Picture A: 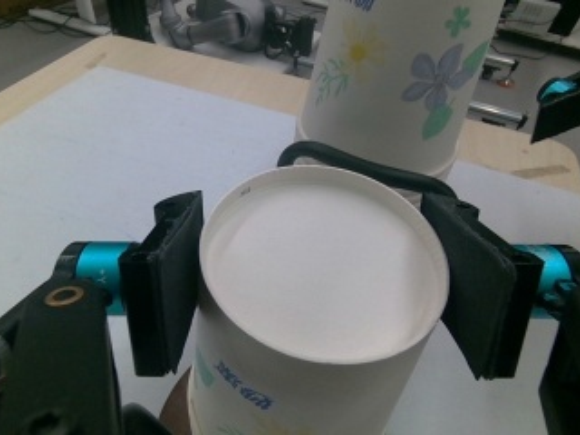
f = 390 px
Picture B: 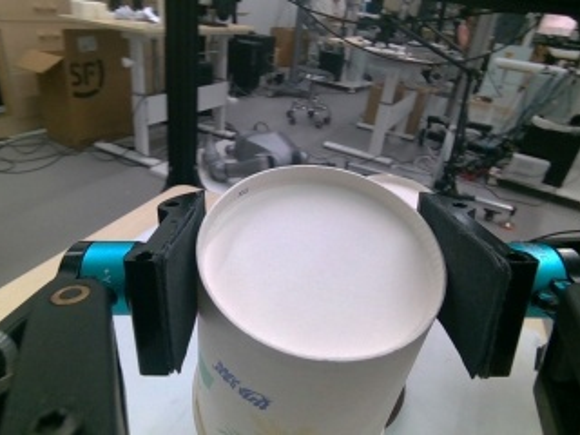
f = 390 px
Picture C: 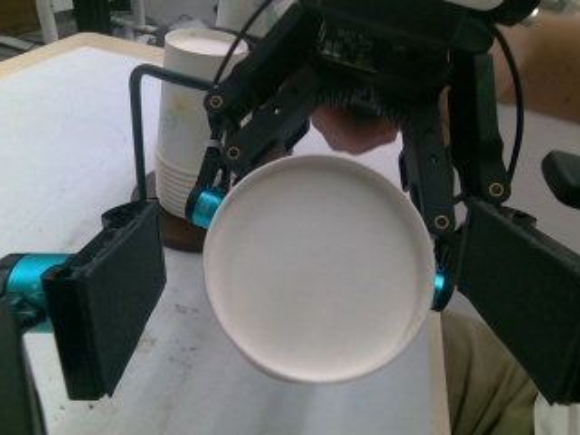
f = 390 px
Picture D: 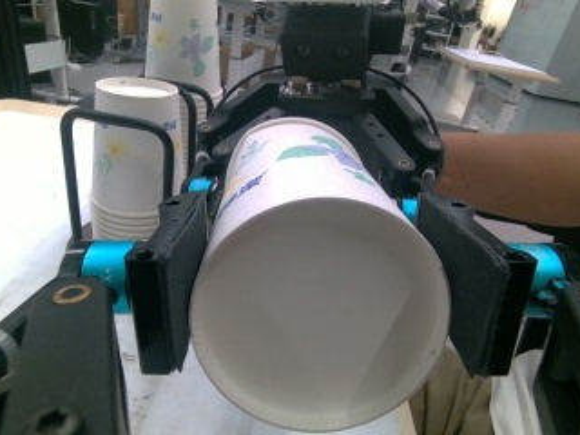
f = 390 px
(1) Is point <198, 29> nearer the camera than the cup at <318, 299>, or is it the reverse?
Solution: the cup at <318, 299>
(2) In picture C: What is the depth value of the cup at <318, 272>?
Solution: 0.090m
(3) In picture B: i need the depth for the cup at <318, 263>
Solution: 0.090m
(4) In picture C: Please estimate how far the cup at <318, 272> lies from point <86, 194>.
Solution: 0.294m
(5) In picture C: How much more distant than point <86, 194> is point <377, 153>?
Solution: 0.138m
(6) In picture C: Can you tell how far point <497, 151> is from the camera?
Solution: 0.145m
